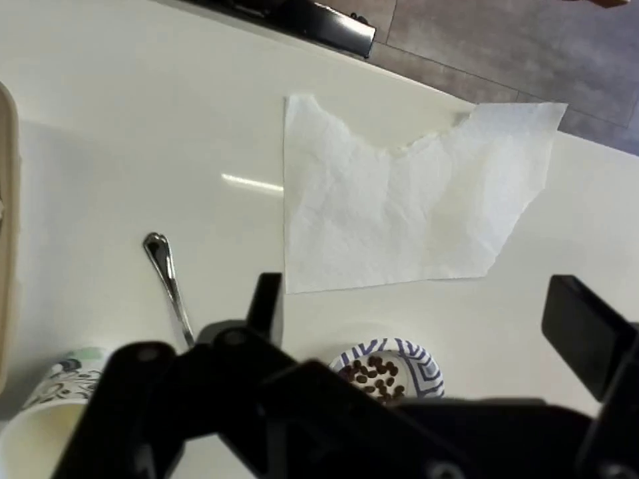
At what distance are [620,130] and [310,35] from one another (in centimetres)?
109.7

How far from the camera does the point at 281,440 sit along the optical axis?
0.316ft

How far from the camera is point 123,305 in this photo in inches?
16.39

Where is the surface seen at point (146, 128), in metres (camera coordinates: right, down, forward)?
(-0.138, -0.089, 0.390)

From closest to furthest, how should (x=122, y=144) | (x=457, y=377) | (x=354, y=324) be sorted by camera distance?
(x=122, y=144) < (x=354, y=324) < (x=457, y=377)

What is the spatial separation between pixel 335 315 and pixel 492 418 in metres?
0.387

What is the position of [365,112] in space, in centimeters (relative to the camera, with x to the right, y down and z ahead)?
(4.1, -11.4, 43.9)

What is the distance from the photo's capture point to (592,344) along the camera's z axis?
0.437ft

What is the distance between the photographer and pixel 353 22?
1183mm

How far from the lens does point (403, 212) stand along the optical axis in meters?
0.471

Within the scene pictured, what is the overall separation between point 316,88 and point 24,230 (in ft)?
0.858

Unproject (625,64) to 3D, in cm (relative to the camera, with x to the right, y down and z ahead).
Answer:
(95.9, -54.9, 153.3)

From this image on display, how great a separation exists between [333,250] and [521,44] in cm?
125.8

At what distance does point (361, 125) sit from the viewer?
17.31 inches

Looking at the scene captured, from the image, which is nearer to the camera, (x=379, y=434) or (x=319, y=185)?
(x=379, y=434)

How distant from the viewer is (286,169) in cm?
42.9

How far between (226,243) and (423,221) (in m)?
0.192

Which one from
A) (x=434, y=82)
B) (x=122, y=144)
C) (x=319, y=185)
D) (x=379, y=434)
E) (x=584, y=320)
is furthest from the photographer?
(x=434, y=82)

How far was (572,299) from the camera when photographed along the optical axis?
0.144 m

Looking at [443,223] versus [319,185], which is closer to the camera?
[319,185]

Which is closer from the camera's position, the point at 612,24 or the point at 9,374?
the point at 9,374

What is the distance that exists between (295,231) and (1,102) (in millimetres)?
238

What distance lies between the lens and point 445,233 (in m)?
0.489
